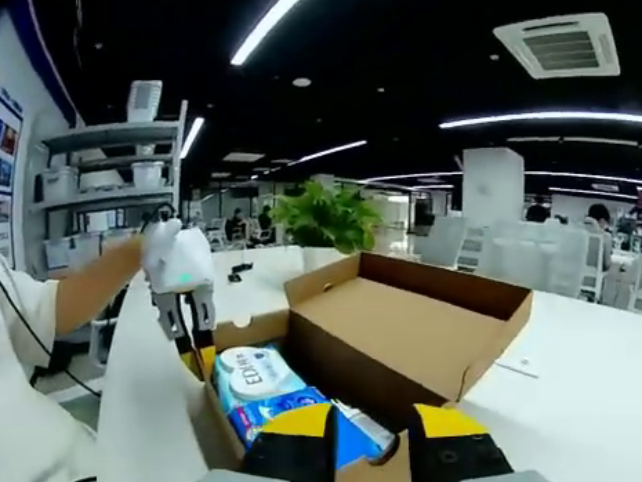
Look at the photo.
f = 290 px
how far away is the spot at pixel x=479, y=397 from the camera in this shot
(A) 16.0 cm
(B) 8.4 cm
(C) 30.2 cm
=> C
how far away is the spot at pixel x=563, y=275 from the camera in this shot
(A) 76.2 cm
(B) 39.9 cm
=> A
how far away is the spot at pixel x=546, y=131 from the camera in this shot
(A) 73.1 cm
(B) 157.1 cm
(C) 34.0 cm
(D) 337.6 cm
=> D
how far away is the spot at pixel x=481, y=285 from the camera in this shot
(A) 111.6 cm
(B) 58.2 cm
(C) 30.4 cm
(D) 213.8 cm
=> C
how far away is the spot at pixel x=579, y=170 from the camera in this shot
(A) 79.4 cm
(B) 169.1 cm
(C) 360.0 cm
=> C
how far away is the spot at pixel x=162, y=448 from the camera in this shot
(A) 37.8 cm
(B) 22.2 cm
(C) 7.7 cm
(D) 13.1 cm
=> B
